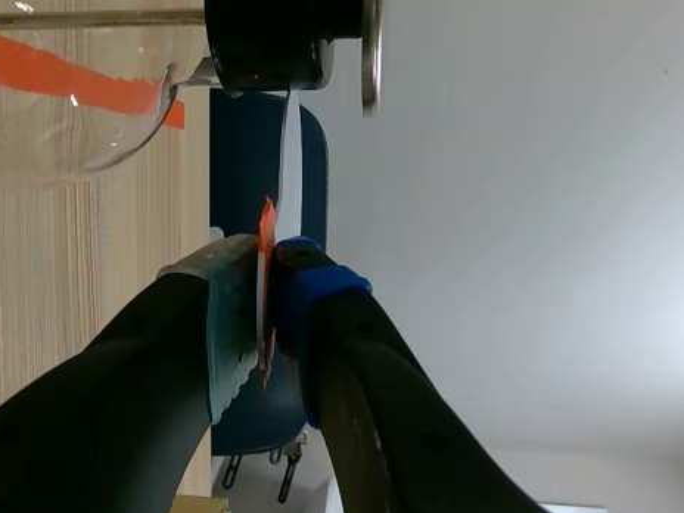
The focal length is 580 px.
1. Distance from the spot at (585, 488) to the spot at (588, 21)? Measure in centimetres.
193.3 centimetres
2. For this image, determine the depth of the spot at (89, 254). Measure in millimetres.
That's 312 millimetres.
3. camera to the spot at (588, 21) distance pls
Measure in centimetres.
Somewhere near 85.0 centimetres.
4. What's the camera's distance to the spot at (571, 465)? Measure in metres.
The spot at (571, 465) sits about 2.261 metres away.
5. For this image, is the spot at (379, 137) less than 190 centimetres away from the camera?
Yes.
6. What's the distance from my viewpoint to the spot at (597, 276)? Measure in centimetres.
Close to 133.4 centimetres.
